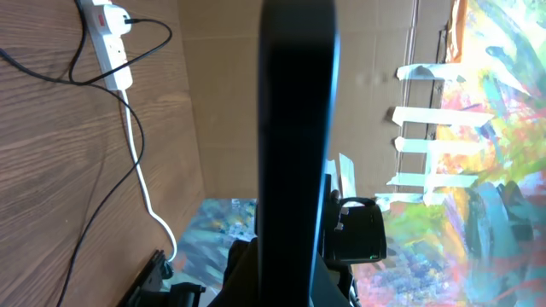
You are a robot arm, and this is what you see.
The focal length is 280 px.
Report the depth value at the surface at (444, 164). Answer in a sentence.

That's 101.7 cm.

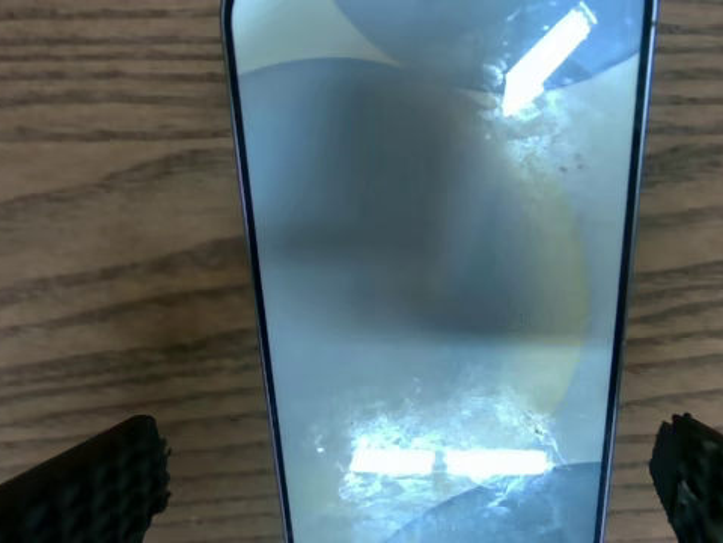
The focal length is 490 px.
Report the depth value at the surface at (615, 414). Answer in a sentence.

That's 10.9 cm.

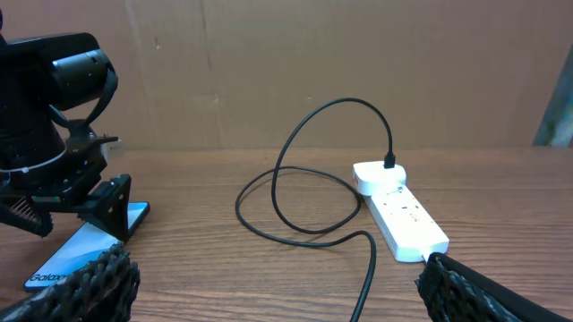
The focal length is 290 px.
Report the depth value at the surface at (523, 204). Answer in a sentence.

That's 41.1 cm.

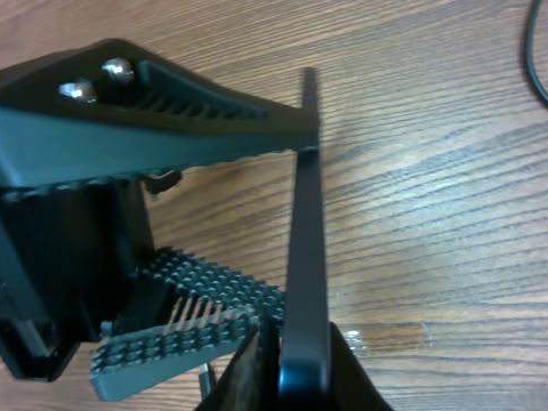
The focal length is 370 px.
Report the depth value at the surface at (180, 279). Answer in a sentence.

That's 17.0 cm.

